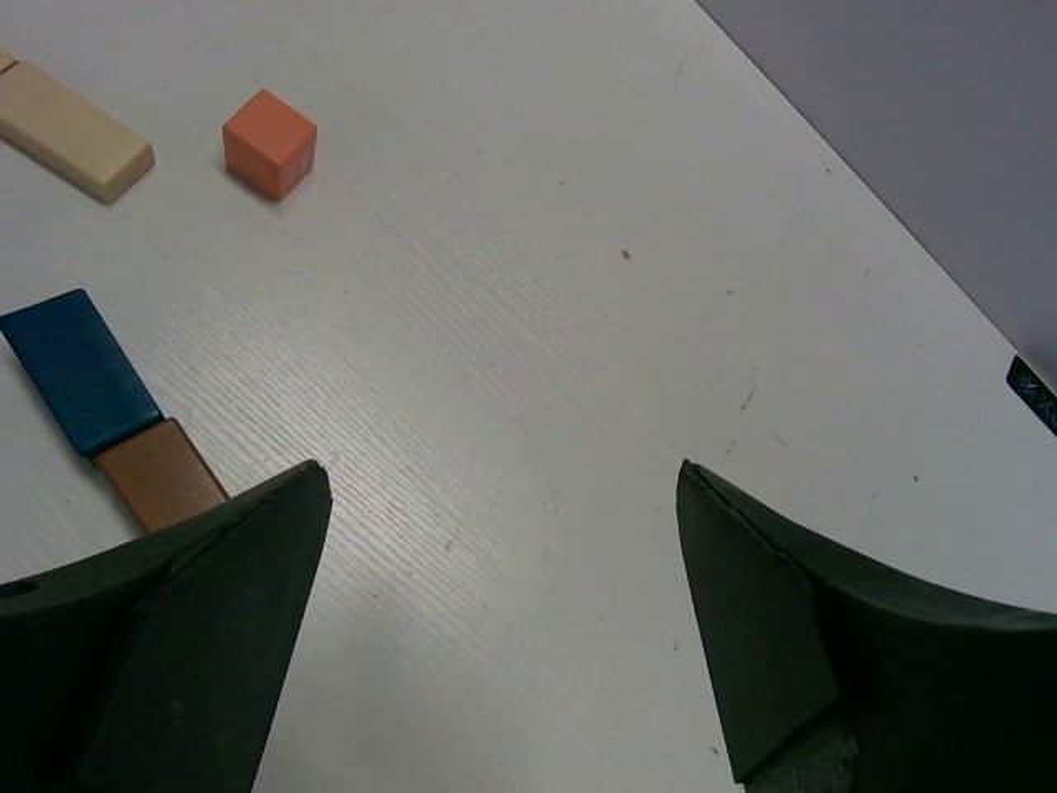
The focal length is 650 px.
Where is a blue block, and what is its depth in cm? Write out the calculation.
Pixel: (101, 403)
Opposite edges: (39, 305), (123, 439)
Span in pixels = √((123 − 39)² + (439 − 305)²) = 158 px
True span ≈ 5.8 cm
Depth = focal length × true span ÷ span in pixels = 650 × 5.8 ÷ 158 = 23.9 cm
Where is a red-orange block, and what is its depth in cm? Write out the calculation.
Pixel: (270, 141)
Opposite edges: (244, 181), (293, 109)
Span in pixels = √((293 − 244)² + (181 − 109)²) = 87 px
True span ≈ 4.1 cm
Depth = focal length × true span ÷ span in pixels = 650 × 4.1 ÷ 87 = 30.6 cm
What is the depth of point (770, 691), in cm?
9.3
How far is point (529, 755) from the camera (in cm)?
28.0
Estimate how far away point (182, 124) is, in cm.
30.2
